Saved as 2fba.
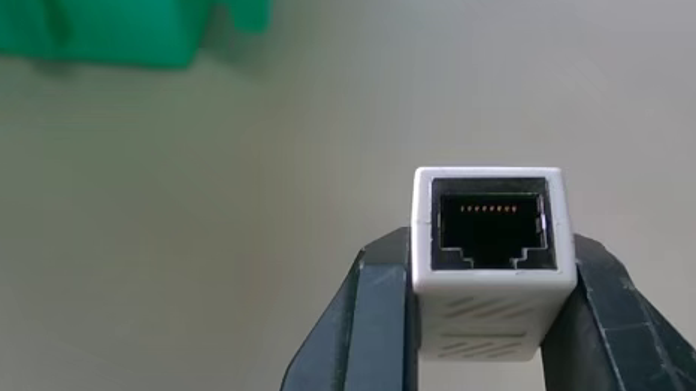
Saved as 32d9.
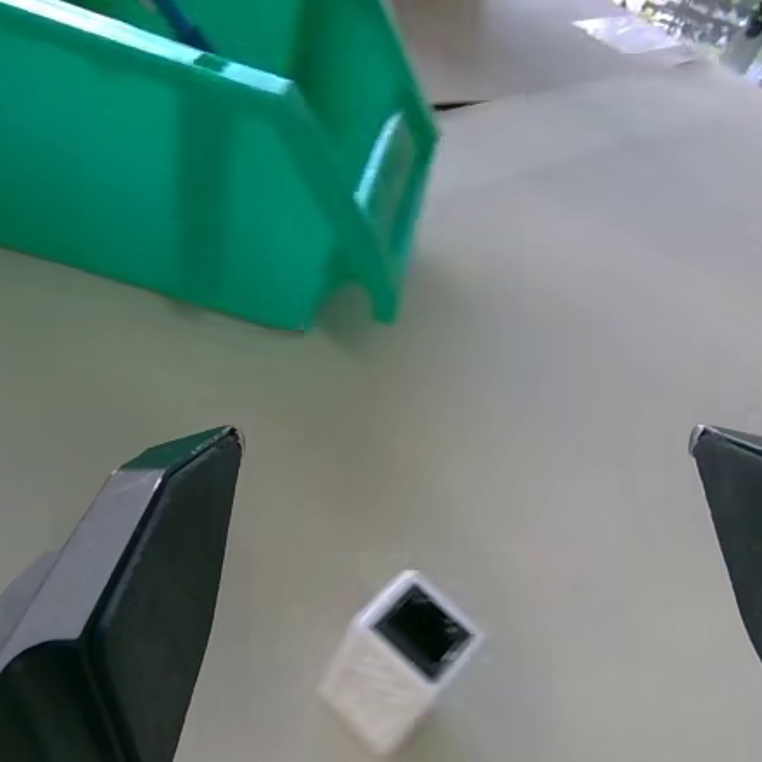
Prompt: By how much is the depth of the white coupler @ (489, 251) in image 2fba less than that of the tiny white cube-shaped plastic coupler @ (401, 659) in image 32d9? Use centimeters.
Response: 4 cm

